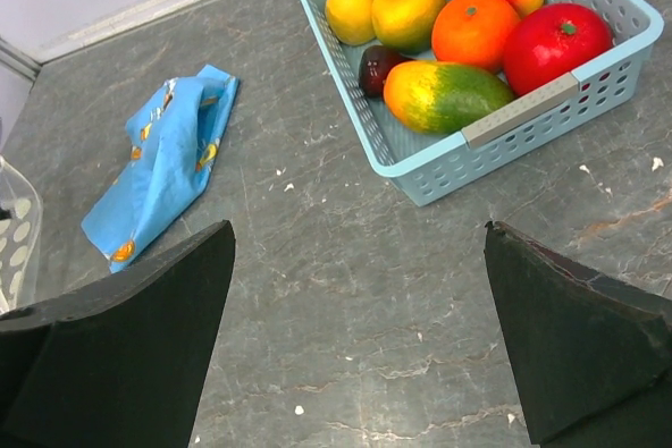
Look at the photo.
**Question:** Which side of the image would the red fruit at pixel (561,36) move toward on its way to the basket at pixel (427,167), the left or the right?
**Answer:** left

**Question:** which way from the gripper is the yellow fruit at pixel (406,6) in the image, left or right?
**Answer:** right

**Question:** quick one: in the image, would the basket at pixel (427,167) go down or up to get to the yellow fruit at pixel (406,6)?
**Answer:** up

**Question:** To drag the red fruit at pixel (561,36) across to the basket at pixel (427,167), does it go up or down in the image?
**Answer:** down

